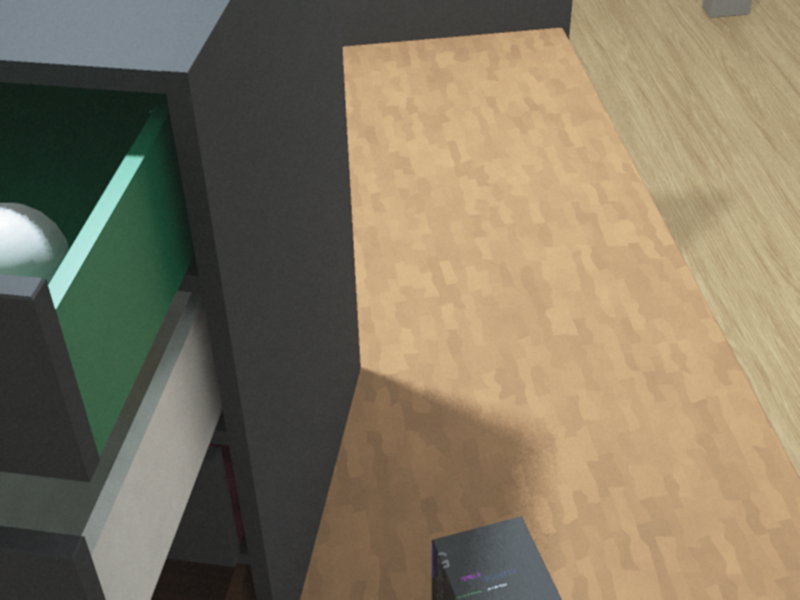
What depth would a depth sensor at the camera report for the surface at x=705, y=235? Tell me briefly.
Close to 87.5 inches.
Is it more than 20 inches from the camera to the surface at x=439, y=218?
yes
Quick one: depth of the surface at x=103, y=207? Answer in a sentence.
The surface at x=103, y=207 sits about 18.3 inches away.
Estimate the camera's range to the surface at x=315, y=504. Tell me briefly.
Approximately 33.9 inches.
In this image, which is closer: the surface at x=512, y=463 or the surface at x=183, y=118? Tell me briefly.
The surface at x=183, y=118, I think.
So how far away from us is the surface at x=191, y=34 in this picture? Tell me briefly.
Approximately 19.9 inches.
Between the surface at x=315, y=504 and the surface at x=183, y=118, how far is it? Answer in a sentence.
I get 17.1 inches.
